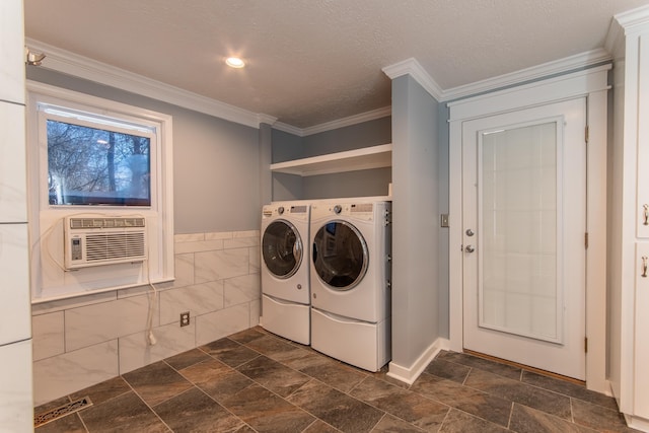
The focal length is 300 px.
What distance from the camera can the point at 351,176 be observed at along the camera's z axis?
3.20 m

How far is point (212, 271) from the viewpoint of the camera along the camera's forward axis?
270 cm

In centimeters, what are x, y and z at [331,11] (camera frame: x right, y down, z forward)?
(3, -105, 153)

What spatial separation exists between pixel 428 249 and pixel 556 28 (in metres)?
1.56

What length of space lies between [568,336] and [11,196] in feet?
9.36

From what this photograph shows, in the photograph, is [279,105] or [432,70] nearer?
[432,70]

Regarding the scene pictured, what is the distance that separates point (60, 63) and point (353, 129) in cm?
238

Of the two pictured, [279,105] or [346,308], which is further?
[279,105]

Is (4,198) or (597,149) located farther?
(597,149)

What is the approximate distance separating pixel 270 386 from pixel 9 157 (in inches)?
75.4

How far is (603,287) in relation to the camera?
191 cm

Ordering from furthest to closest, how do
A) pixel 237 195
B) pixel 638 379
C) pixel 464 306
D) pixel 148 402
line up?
pixel 237 195
pixel 464 306
pixel 148 402
pixel 638 379

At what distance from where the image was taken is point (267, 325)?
2.91 meters

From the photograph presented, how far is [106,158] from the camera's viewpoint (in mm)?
2160

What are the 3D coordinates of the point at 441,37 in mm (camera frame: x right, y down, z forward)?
(687, -1053, 1746)

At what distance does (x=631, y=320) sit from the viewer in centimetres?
157

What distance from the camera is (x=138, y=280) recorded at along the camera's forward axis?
2.26 metres

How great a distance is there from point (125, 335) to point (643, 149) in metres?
3.38

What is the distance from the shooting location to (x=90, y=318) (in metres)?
2.02

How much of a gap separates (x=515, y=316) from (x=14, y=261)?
2.74 meters

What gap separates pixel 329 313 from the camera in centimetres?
241

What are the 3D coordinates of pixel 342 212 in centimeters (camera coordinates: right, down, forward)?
(14, -3, 229)

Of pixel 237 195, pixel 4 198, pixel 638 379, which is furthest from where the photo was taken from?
pixel 237 195
